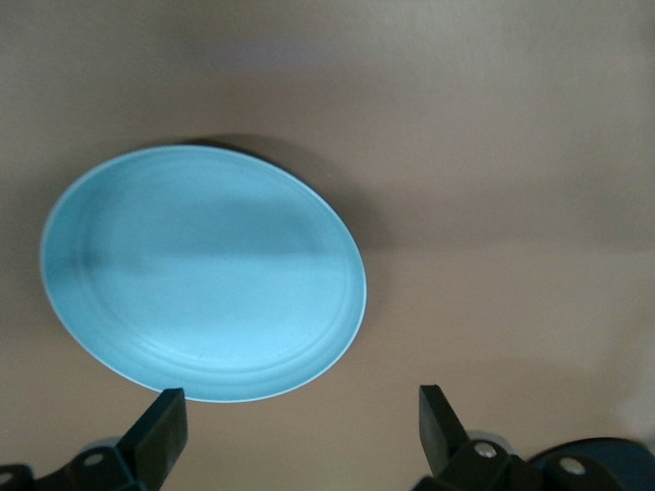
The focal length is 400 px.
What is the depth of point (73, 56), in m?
0.20
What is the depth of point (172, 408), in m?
0.14
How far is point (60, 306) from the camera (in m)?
0.26
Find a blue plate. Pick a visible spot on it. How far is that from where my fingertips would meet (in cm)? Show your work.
Where the fingertips would meet: pixel (303, 391), depth ≈ 16.4 cm
Blue plate: pixel (199, 270), depth ≈ 26.6 cm
Ahead = object depth − fingertip depth = 26.6 − 16.4 = 10.2 cm
Right of the fingertips ≈ -7.7 cm
Down from the fingertips ≈ -4.4 cm
Distance = √(ahead² + right² + down²) = √(10.2² + (-7.7)² + (-4.4)²) = 13.5 cm
